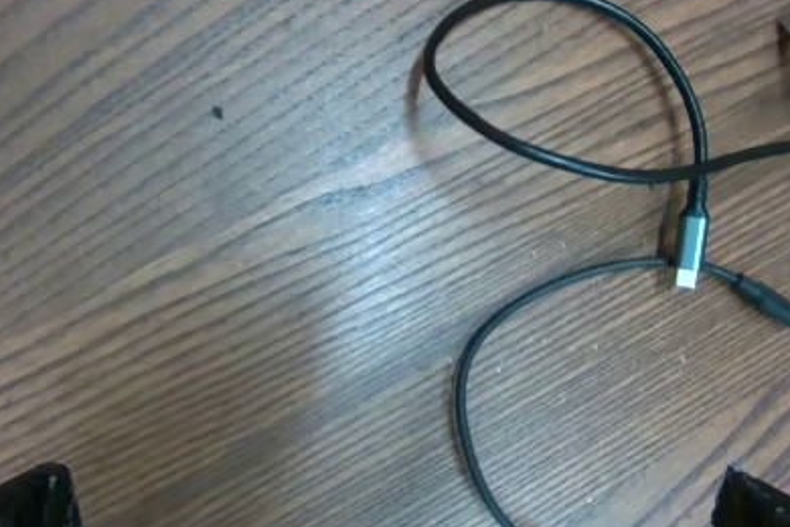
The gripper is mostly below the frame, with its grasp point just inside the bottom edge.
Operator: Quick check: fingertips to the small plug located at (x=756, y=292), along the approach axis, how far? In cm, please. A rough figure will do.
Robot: 17
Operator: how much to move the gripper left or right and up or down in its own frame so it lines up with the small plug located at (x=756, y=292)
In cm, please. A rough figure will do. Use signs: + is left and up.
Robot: -15, -6
